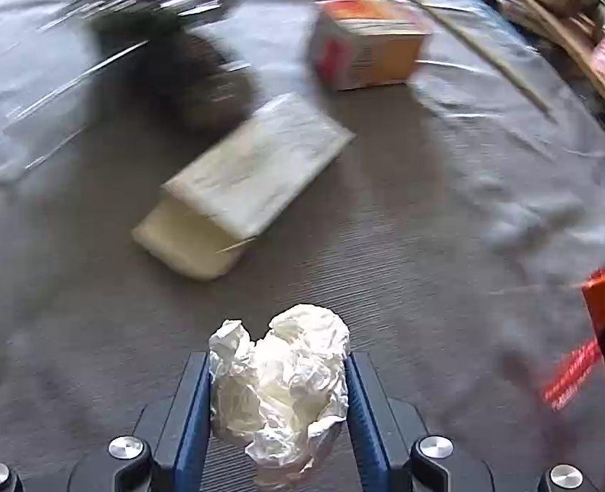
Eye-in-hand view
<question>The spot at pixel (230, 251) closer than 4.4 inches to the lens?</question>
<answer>No</answer>
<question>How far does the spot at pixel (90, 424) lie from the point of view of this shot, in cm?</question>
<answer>14.4</answer>
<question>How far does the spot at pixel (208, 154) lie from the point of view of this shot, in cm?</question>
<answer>20.6</answer>
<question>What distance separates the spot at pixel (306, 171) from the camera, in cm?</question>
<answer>22.1</answer>
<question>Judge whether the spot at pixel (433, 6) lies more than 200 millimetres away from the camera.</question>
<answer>Yes</answer>
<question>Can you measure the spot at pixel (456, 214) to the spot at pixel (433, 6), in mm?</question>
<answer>329</answer>
